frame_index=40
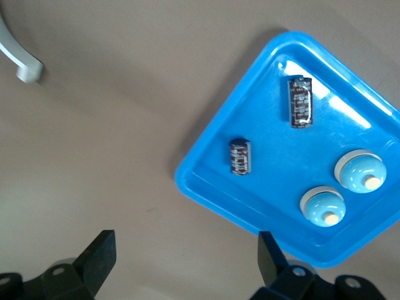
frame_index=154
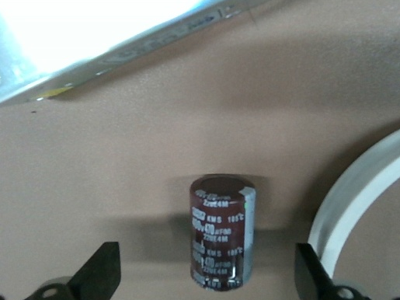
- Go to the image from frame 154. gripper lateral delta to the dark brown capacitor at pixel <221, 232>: 0.8cm to the right
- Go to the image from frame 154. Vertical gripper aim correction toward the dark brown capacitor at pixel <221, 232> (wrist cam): up
